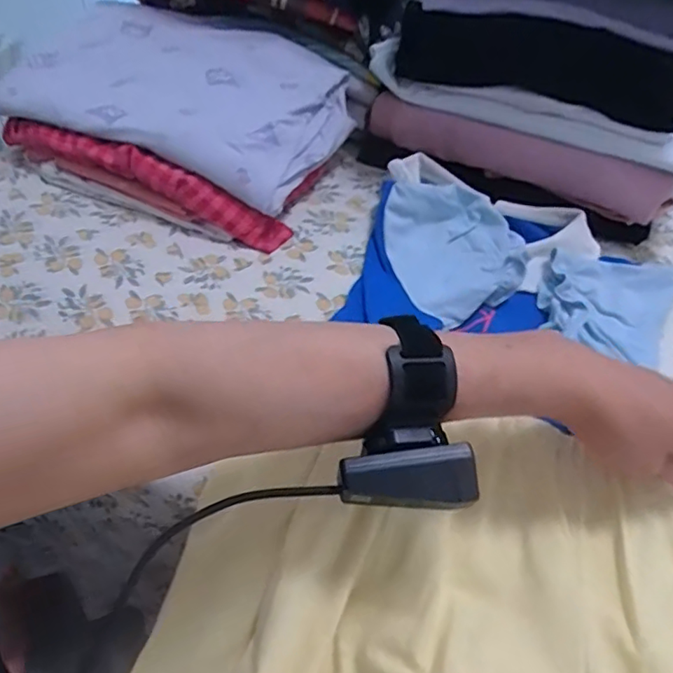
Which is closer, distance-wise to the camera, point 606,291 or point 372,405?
point 372,405

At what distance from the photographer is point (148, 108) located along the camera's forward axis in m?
0.492

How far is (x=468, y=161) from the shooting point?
1.953 feet

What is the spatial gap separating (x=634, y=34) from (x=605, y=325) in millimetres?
245

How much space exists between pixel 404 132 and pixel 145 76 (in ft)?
0.869

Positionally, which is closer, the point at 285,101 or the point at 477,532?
the point at 477,532

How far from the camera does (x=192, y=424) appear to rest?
24.5cm

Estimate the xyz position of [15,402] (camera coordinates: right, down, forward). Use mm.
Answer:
(-120, 24, 196)

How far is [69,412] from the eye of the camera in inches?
8.26

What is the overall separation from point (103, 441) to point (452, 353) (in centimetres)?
17.4

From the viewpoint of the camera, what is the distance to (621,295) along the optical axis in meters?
0.519

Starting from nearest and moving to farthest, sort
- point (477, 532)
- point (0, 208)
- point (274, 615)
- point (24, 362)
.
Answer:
1. point (24, 362)
2. point (274, 615)
3. point (477, 532)
4. point (0, 208)

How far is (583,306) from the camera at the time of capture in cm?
48.9

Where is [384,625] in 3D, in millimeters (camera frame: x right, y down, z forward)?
(28, 173, 324)

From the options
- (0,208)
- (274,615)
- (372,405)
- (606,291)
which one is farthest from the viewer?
(606,291)

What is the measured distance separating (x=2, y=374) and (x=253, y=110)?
0.401 meters

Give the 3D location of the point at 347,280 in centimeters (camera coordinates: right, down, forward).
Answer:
(0.9, -4.9, 50.2)

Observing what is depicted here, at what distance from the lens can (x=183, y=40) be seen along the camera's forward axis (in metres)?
0.565

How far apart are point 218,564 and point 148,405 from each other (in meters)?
0.174

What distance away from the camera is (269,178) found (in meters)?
0.500

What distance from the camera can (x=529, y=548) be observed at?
1.138 ft

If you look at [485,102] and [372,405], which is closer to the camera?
[372,405]

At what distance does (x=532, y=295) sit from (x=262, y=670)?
37.7cm
